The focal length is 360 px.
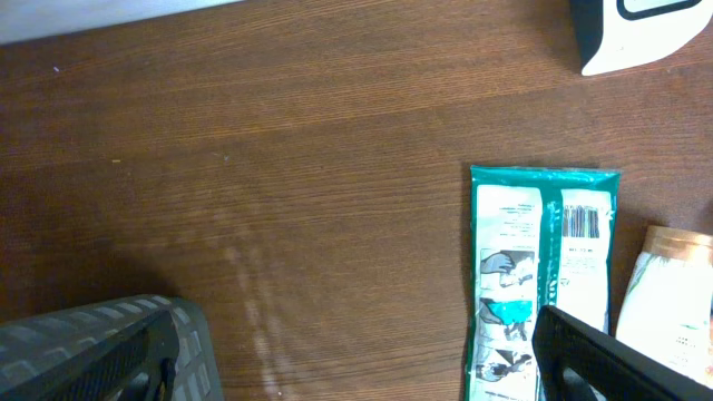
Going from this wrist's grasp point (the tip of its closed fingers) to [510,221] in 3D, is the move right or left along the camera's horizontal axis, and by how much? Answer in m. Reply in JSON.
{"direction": "right", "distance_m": 0.148}

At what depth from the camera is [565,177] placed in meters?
0.349

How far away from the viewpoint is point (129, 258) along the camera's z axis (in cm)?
39.2

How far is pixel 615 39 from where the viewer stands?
1.018ft

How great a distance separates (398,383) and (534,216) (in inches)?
8.46

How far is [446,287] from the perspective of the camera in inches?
14.46

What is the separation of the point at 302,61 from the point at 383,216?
187 millimetres

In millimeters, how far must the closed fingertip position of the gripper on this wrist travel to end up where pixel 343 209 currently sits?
284

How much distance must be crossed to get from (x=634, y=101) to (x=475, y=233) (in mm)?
212

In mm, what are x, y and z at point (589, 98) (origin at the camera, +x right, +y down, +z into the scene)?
(237, -105, 365)

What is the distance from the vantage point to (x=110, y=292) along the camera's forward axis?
0.392 m

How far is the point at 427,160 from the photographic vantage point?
374 mm

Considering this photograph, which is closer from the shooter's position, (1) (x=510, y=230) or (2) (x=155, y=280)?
(1) (x=510, y=230)

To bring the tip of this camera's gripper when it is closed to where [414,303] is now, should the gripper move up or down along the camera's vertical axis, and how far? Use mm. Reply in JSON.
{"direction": "down", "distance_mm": 71}

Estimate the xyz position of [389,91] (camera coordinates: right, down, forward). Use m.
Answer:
(0.033, -0.115, 0.380)

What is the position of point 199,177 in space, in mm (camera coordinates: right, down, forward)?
(-170, -26, 390)

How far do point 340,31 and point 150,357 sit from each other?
374mm

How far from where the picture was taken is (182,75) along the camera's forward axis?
0.396 metres

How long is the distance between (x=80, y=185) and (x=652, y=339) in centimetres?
59.6

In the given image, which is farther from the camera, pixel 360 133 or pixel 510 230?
pixel 360 133

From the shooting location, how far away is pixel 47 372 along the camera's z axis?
6.2cm

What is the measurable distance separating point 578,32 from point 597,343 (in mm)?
388

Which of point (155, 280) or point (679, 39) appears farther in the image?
point (155, 280)

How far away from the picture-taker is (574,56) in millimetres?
367

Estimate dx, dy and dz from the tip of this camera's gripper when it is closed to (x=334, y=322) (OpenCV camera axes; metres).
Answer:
(-0.023, 0.092, 0.278)
